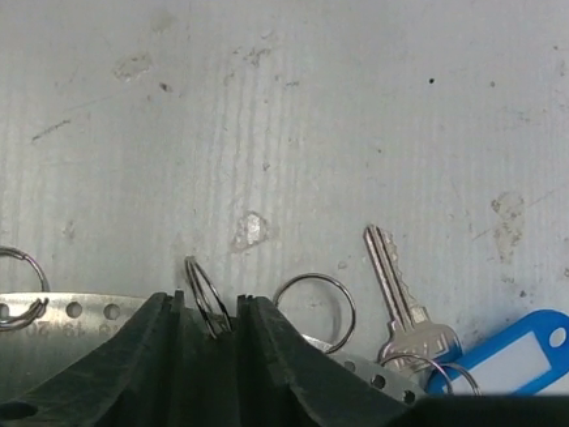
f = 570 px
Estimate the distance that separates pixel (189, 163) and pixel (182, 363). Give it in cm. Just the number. 5.6
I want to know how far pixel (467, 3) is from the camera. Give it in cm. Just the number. 19.1
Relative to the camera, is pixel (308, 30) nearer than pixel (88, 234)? nope
